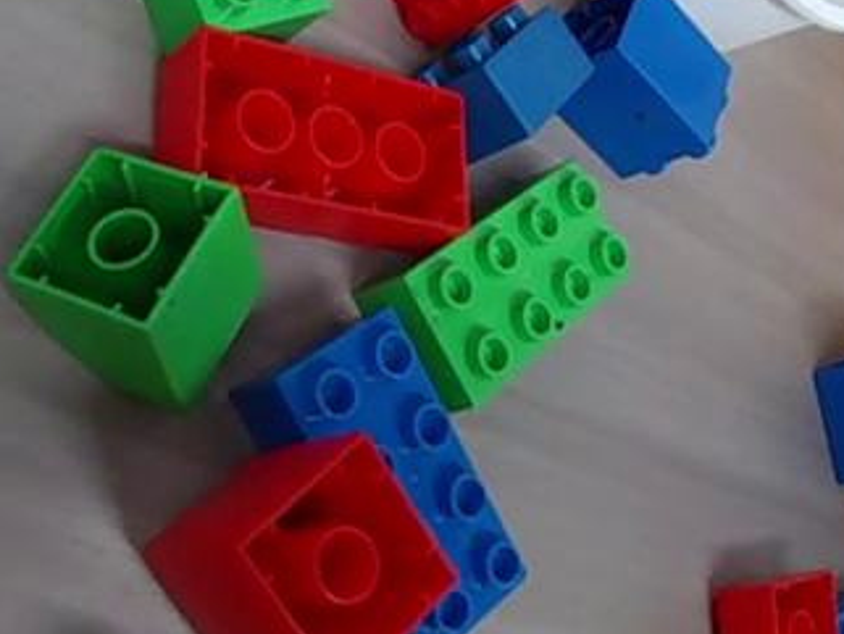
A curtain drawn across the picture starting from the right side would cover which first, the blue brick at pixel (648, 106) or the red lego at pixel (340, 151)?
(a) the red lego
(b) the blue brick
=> (b) the blue brick
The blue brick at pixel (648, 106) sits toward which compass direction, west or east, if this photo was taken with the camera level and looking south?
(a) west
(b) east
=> (a) west
